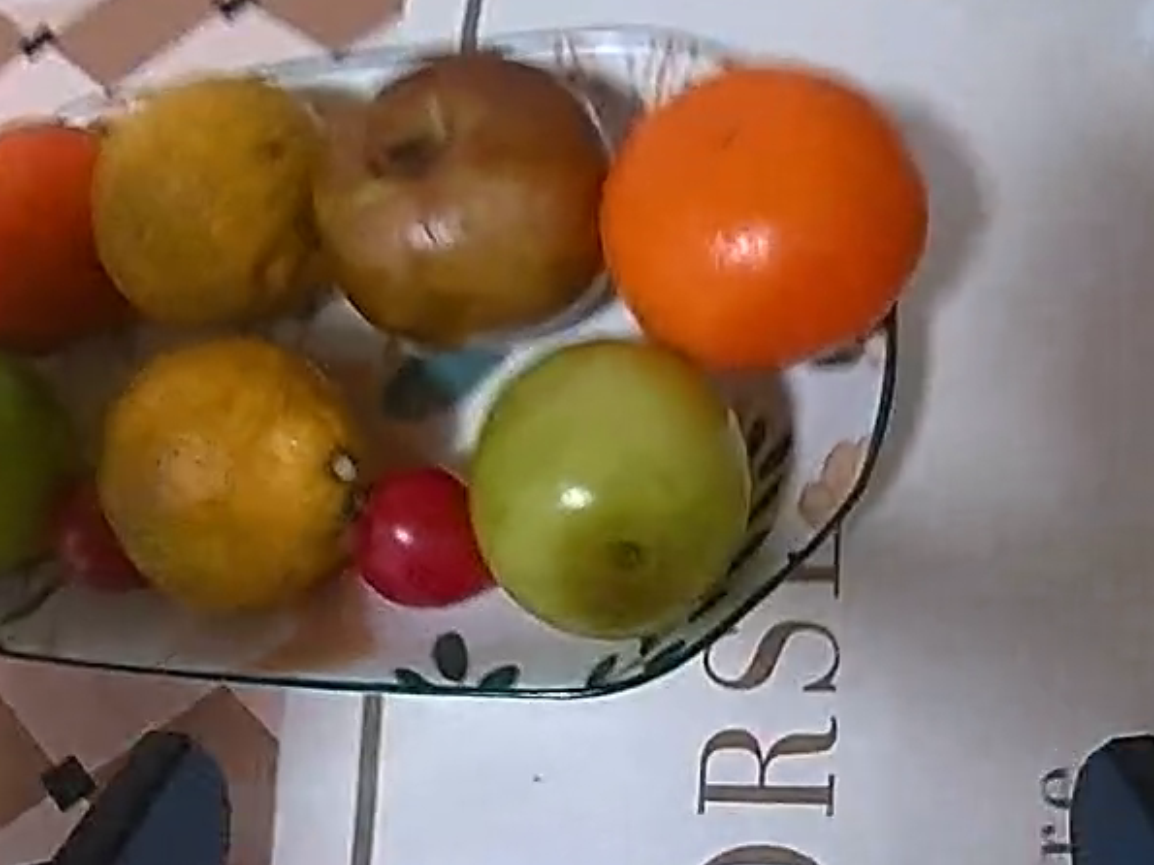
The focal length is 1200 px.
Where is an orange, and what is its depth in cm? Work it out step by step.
Location: (767, 204)
Opposite edges: (619, 290), (905, 147)
Size in the image = √((905 - 619)² + (290 - 147)²) = 320 px
True size ≈ 6.0 cm
Depth = focal length × true size / size in the image = 1200 × 6.0 / 320 = 22.5 cm
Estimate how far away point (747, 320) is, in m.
0.216
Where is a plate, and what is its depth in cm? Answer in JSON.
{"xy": [809, 423], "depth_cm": 24.8}
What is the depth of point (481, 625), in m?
0.248
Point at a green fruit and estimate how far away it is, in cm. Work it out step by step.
Location: (606, 466)
Opposite edges: (591, 343), (628, 635)
Size in the image = √((628 - 591)² + (635 - 343)²) = 294 px
True size ≈ 5.3 cm
Depth = focal length × true size / size in the image = 1200 × 5.3 / 294 = 21.6 cm
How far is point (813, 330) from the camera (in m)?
0.217
